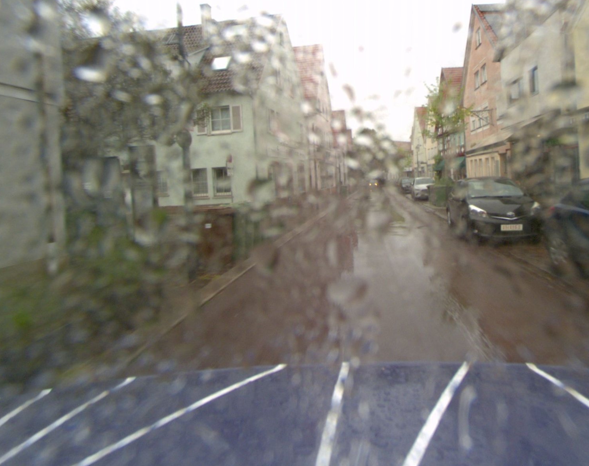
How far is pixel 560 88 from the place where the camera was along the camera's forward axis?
11916mm

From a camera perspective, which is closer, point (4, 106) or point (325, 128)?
point (4, 106)

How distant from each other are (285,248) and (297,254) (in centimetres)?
75

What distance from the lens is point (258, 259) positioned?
26.3 feet

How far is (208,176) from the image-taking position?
61.5 ft

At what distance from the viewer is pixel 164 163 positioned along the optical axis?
1940 cm

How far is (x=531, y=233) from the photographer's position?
672 cm

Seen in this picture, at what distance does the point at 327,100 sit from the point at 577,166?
26.2m

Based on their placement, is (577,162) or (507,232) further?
(577,162)

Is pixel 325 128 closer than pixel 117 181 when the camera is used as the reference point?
No

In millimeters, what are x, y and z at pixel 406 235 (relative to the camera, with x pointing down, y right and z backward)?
(72, 3333, -10218)

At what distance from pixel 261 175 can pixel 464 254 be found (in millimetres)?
12245

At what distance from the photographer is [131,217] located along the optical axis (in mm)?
9993

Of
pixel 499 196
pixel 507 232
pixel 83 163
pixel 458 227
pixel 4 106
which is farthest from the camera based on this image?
pixel 83 163

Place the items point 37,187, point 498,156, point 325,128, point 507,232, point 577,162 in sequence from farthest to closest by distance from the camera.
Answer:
1. point 325,128
2. point 498,156
3. point 577,162
4. point 507,232
5. point 37,187

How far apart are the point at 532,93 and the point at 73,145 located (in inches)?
678

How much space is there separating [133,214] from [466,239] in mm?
8623

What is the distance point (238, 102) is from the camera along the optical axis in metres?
17.6

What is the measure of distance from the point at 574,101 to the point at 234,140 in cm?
1478

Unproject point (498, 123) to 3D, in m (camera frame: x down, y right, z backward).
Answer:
(-6.78, 12.90, -20.27)

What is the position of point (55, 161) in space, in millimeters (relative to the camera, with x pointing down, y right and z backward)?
(-1255, -3974, -6680)

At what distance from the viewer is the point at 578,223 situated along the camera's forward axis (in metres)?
4.43

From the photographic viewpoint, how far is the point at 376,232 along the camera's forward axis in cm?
1112
